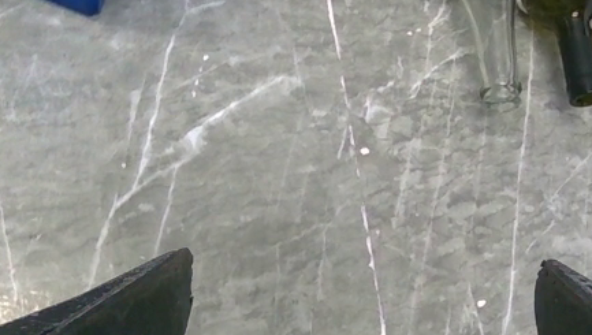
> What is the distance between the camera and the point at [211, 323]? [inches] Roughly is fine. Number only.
14
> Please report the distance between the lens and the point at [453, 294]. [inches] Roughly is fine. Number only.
16
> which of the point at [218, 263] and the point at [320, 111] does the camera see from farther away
point at [320, 111]
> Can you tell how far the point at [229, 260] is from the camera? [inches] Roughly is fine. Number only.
15
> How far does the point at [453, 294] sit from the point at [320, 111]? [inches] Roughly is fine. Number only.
7
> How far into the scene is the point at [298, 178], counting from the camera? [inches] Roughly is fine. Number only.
16
